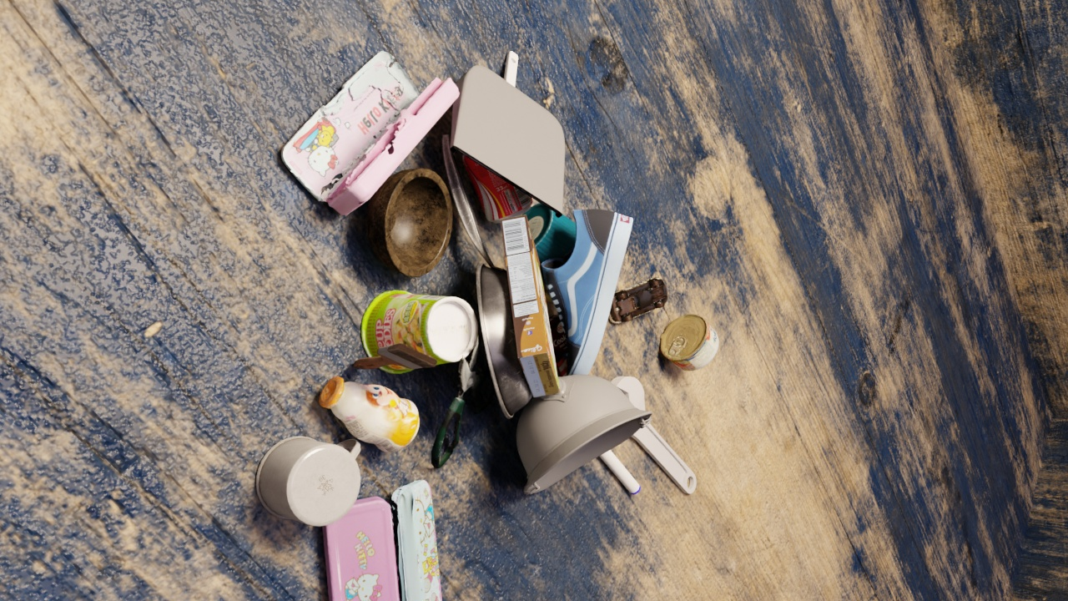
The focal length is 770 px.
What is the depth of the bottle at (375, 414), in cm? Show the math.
Opposite edges: (322, 388), (416, 435)
Real size ≈ 11.3 cm
Size in the image = √((416 - 322)² + (435 - 388)²) = 105 px
Depth = focal length × real size / size in the image = 770 × 11.3 / 105 = 82.9 cm
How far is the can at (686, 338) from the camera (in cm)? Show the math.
Opposite edges: (660, 342), (719, 342)
Real size ≈ 9.5 cm
Size in the image = 719 - 660 = 59 px
Depth = focal length × real size / size in the image = 770 × 9.5 / 59 = 124.0 cm
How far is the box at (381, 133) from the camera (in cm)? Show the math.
Opposite edges: (448, 78), (332, 208)
Real size ≈ 19.2 cm
Size in the image = √((448 - 332)² + (208 - 78)²) = 174 px
Depth = focal length × real size / size in the image = 770 × 19.2 / 174 = 85.0 cm
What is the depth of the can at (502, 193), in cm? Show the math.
Opposite edges: (462, 159), (532, 205)
Real size ≈ 10.7 cm
Size in the image = √((532 - 462)² + (205 - 159)²) = 84 px
Depth = focal length × real size / size in the image = 770 × 10.7 / 84 = 98.1 cm
